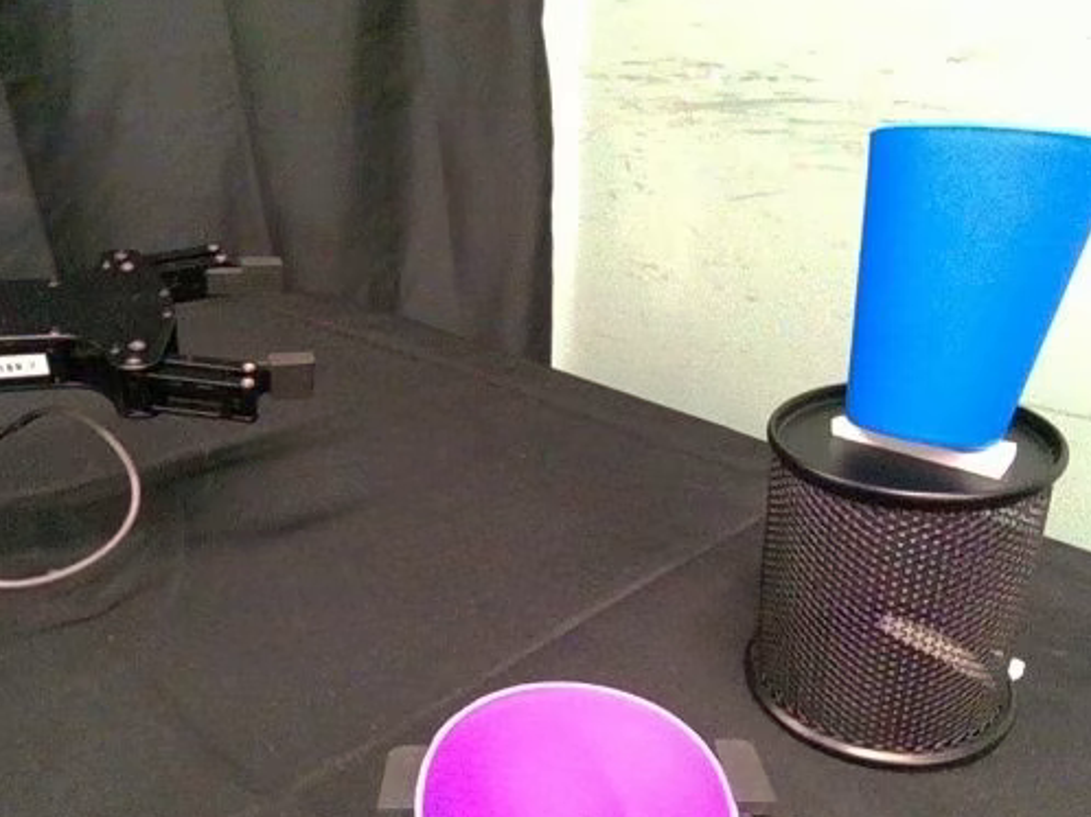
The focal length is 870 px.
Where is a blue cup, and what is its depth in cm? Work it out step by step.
Pixel: (973, 277)
Edge pixels: (962, 467), (999, 125)
Size in the image = sqrt((999 - 962)**2 + (467 - 125)**2) = 344 px
True size ~ 9.1 cm
Distance from the camera = focal length * true size / size in the image = 870 * 9.1 / 344 = 23.0 cm
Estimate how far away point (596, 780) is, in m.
0.17
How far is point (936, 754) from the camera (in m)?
0.27
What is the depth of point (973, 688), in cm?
26.3
